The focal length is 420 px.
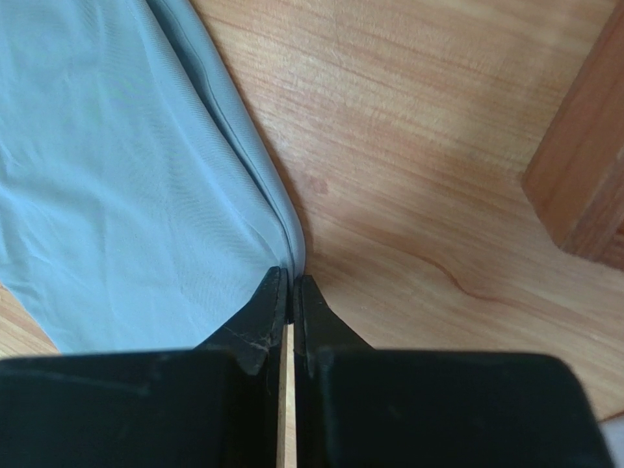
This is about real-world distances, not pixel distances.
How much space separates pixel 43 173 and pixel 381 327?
0.148 metres

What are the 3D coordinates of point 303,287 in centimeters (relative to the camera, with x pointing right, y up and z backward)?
(-0.3, -1.6, -12.2)

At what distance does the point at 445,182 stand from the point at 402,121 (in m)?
0.022

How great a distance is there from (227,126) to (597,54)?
0.334 feet

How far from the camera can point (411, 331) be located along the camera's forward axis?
147 millimetres

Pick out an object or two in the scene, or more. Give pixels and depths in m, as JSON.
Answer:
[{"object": "grey underwear", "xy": [80, 175], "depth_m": 0.163}]

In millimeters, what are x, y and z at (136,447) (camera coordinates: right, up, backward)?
(-13, -15, -30)

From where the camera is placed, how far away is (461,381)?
0.033m

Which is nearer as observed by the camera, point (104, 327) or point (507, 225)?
point (507, 225)

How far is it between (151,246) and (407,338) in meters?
0.104

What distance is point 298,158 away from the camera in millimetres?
136

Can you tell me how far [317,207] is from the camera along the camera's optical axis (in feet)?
0.461

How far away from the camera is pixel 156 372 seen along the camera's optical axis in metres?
0.033

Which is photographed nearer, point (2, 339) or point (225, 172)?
point (225, 172)

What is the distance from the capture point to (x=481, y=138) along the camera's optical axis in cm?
11.9

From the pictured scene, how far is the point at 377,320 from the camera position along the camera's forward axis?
0.490ft

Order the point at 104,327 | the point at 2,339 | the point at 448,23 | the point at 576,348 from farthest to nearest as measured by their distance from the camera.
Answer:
the point at 2,339 > the point at 104,327 > the point at 576,348 > the point at 448,23

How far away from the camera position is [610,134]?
2.94 inches
